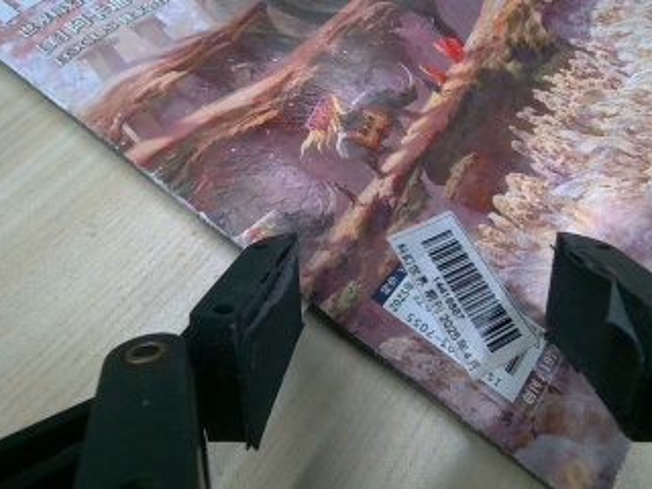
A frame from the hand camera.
object width the barcode label at (x=485, y=329) = 1.9 cm
the barcode label at (x=485, y=329) end-to-end length = 4.1 cm
distant one of the magazine, the barcode label at (x=485, y=329) = the magazine
Euclidean distance the magazine at (x=426, y=131) to the barcode label at (x=485, y=329) = 5.9 cm
